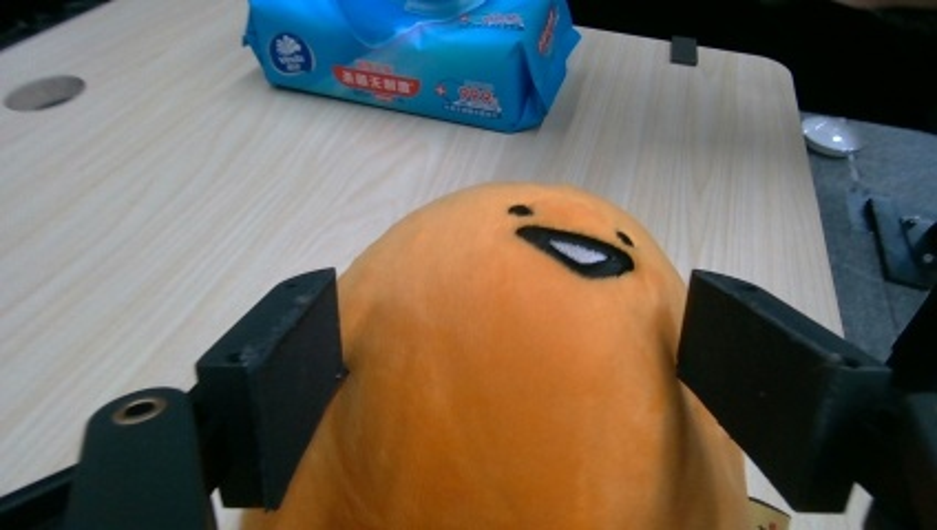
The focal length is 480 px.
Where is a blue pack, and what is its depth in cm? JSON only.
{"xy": [420, 51], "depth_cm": 28.9}
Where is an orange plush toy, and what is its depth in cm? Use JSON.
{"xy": [520, 365], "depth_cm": 8.2}
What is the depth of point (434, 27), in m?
0.285
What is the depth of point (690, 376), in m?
0.090
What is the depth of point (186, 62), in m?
0.373
